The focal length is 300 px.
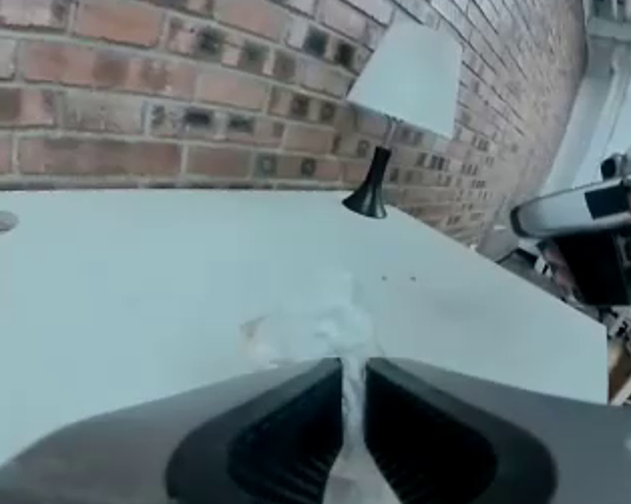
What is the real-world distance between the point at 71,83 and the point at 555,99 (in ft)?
8.40

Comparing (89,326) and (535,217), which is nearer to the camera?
(535,217)

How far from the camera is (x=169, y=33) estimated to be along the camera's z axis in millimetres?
331

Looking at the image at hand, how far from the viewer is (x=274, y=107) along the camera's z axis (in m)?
0.49

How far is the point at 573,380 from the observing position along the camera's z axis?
27.4 centimetres

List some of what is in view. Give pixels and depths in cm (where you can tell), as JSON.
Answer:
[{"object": "white-shaded lamp", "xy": [404, 83], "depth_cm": 42.8}, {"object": "small crumpled white tissue", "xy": [322, 332]}, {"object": "white table", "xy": [91, 284], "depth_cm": 24.3}]

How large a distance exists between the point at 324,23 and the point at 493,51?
77.9 cm

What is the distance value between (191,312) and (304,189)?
43.4cm

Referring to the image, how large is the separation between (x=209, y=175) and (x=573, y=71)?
2.88m

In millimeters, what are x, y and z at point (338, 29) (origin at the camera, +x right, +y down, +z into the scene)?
(37, -413, 472)

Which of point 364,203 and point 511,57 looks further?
point 511,57

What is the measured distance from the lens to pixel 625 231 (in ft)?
0.52

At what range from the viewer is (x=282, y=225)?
17.75 inches

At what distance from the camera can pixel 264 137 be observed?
1.688ft

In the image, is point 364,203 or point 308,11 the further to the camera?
point 364,203

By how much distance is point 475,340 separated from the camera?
31.5cm

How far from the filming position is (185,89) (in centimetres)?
39.0

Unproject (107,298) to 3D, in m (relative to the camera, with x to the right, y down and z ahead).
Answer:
(-0.176, 0.043, 0.237)
